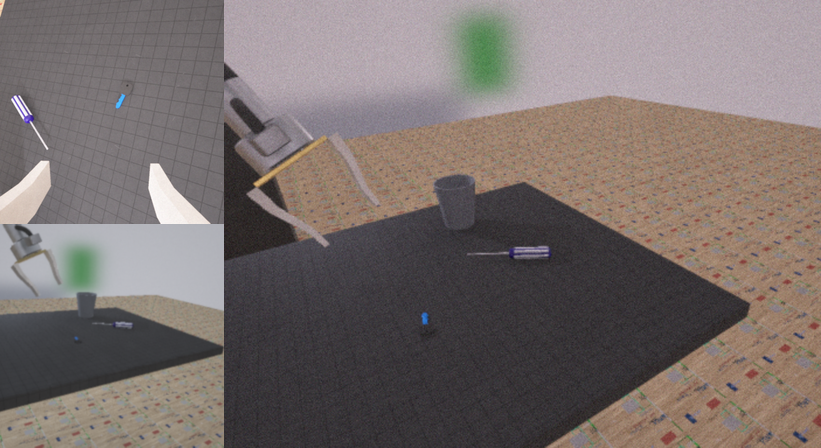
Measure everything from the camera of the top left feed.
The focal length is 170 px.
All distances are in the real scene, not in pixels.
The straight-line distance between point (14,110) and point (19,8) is 278 mm.
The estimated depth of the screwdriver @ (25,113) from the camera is 360 mm.
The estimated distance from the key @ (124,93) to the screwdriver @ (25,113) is 220 mm.
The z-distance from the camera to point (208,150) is 237 mm.
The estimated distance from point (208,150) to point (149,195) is 110 mm.
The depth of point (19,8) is 453 mm.
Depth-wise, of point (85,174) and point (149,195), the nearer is point (149,195).
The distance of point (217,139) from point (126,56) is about 198 mm.
